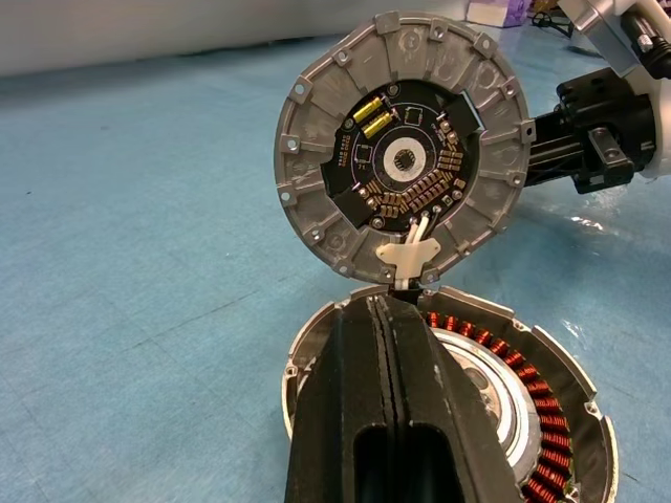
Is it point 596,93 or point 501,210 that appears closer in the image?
point 501,210

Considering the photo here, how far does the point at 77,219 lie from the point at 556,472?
256 millimetres

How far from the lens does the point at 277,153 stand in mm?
133

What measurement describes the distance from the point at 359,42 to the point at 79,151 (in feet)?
0.872

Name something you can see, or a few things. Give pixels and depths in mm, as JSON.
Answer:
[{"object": "lid", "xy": [404, 141], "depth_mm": 143}]

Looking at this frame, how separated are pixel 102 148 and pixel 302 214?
246 mm

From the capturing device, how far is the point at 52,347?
162 mm

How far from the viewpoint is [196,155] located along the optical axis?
0.307m

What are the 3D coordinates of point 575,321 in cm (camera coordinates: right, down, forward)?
(11.2, 3.0, 19.3)

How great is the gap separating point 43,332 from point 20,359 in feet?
0.046

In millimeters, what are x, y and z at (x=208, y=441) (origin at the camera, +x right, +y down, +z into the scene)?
(-43, 61, 136)

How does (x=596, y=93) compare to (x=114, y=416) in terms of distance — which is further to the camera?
(x=596, y=93)

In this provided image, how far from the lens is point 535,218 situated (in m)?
0.262

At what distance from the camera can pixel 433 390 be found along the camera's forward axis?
0.216 ft

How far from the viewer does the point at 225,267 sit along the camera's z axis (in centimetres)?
20.7

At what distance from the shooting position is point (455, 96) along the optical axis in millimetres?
138

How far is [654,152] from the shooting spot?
0.195m

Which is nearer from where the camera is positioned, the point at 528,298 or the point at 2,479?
the point at 2,479
